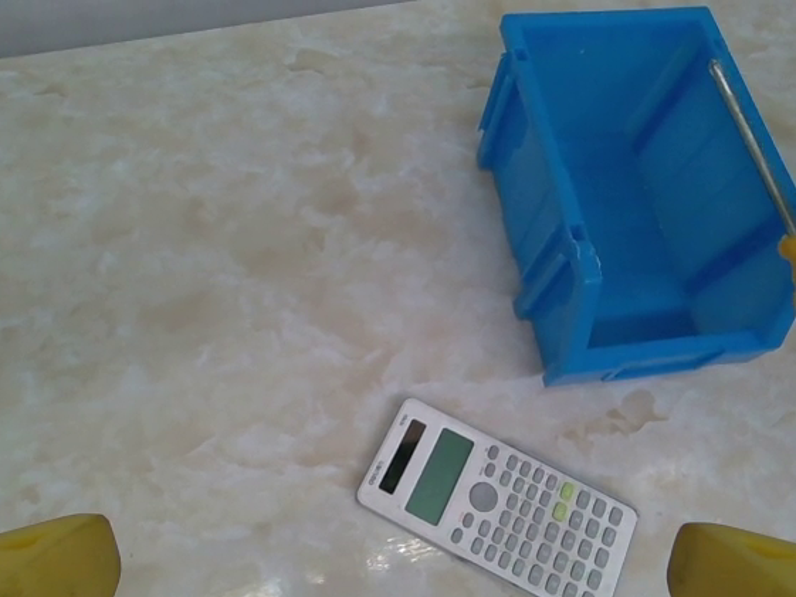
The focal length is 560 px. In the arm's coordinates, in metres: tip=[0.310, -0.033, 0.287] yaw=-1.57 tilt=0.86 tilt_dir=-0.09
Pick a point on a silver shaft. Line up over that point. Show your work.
Silver shaft: pixel (715, 67)
Where the gripper would land: (349, 573)
Gap right in the picture ≈ 0.237 m
Gap up in the picture ≈ 0.320 m
Picture right, in the arm's axes = (cos(yaw), sin(yaw)) = (cos(-1.57), sin(-1.57)) = (0.001, -1.000)
Picture up, in the arm's axes = (-sin(yaw), cos(yaw)) = (1.000, 0.001)
Move = gap right × picture right + gap up × picture up = 0.237 × (0.001, -1.000) + 0.320 × (1.000, 0.001) = (0.320, -0.237) m
New position = tip + move = (0.310, -0.033) + (0.320, -0.237) = (0.630, -0.270) m
Length of the move = √(0.320² + (-0.237)²) = 0.398 m
Lined up to begin with (within 0.02 m)? 0.398 ≥ 0.02, so no
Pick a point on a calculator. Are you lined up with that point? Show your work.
Calculator: pixel (476, 497)
Where the gripper would land: (349, 573)
Gap right in the picture ≈ 0.078 m
Gap up in the picture ≈ 0.046 m
Picture right, in the arm's axes = (cos(yaw), sin(yaw)) = (cos(-1.57), sin(-1.57)) = (0.001, -1.000)
Picture up, in the arm's axes = (-sin(yaw), cos(yaw)) = (1.000, 0.001)
Move = gap right × picture right + gap up × picture up = 0.078 × (0.001, -1.000) + 0.046 × (1.000, 0.001) = (0.046, -0.078) m
New position = tip + move = (0.310, -0.033) + (0.046, -0.078) = (0.356, -0.111) m
Length of the move = √(0.046² + (-0.078)²) = 0.091 m
Lined up (within 0.02 m)? 0.091 ≥ 0.02, so no
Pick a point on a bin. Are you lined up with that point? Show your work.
Bin: pixel (643, 223)
Where the gripper would land: (349, 573)
Gap right in the picture ≈ 0.231 m
Gap up in the picture ≈ 0.267 m
Picture right, in the arm's axes = (cos(yaw), sin(yaw)) = (cos(-1.57), sin(-1.57)) = (0.001, -1.000)
Picture up, in the arm's axes = (-sin(yaw), cos(yaw)) = (1.000, 0.001)
Move = gap right × picture right + gap up × picture up = 0.231 × (0.001, -1.000) + 0.267 × (1.000, 0.001) = (0.267, -0.231) m
New position = tip + move = (0.310, -0.033) + (0.267, -0.231) = (0.577, -0.264) m
Length of the move = √(0.267² + (-0.231)²) = 0.353 m
Lined up (within 0.02 m)? 0.353 ≥ 0.02, so no
